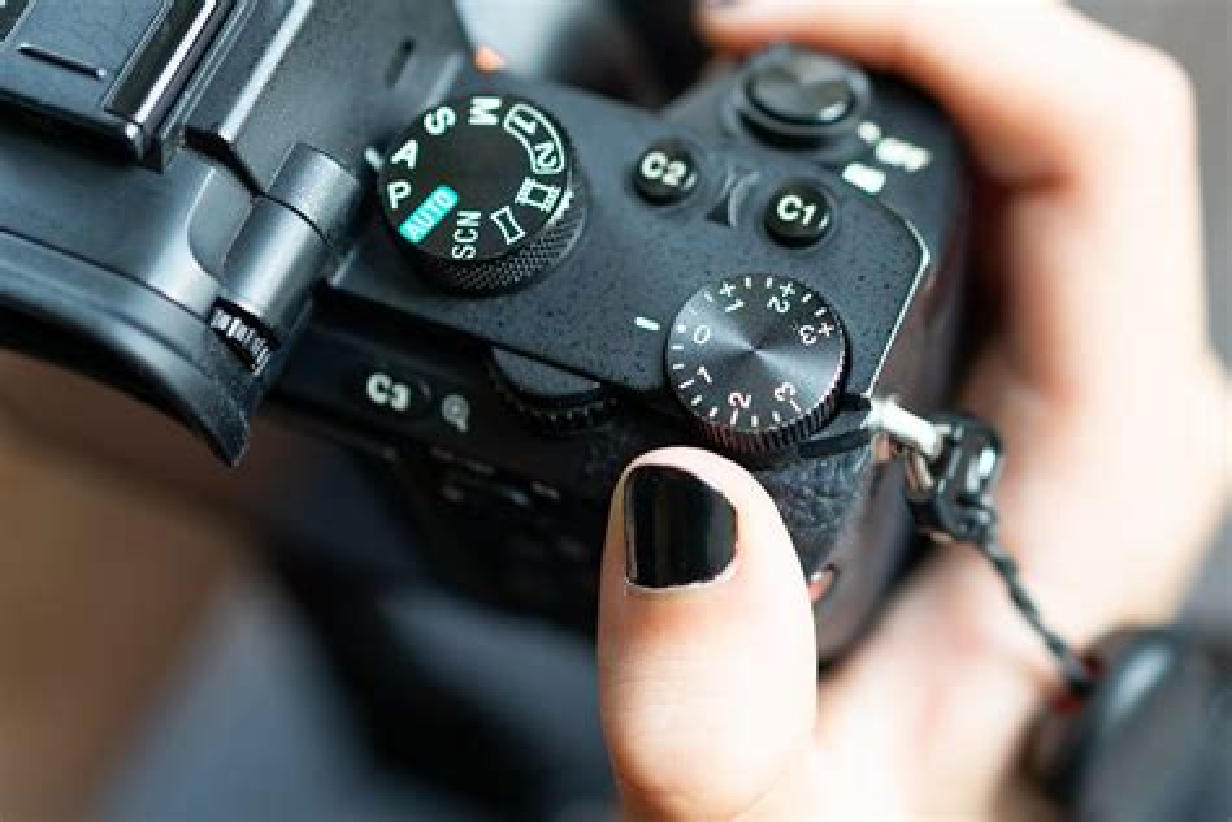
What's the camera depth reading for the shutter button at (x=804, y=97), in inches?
11.5
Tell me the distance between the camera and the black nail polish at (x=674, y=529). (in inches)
10.0
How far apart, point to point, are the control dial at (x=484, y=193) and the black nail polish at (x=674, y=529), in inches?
1.6
